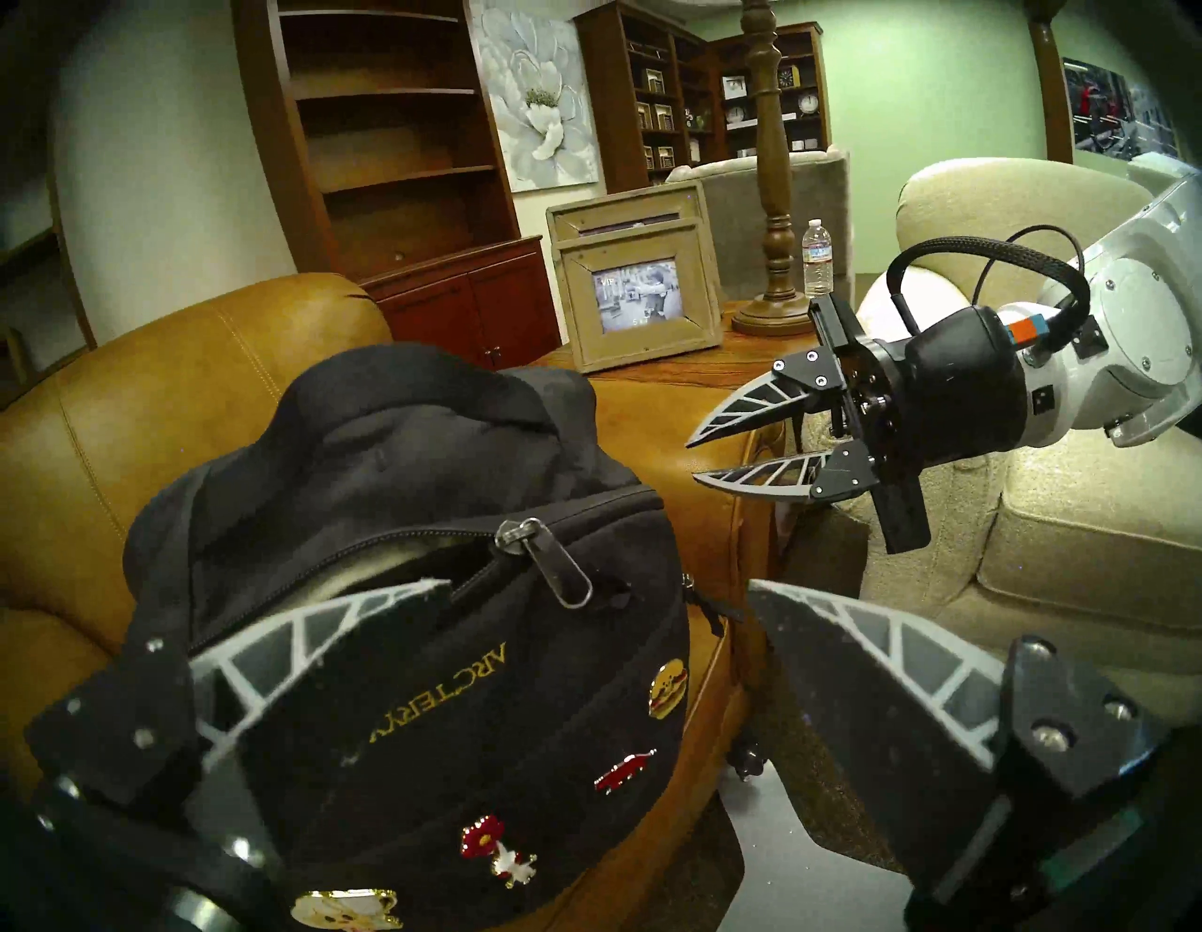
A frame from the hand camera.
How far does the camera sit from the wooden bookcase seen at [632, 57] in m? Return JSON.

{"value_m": 2.594}

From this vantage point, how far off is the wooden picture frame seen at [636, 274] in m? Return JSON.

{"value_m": 0.870}

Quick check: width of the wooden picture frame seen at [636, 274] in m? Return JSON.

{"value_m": 0.308}

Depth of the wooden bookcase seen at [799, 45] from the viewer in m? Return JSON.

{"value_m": 2.913}

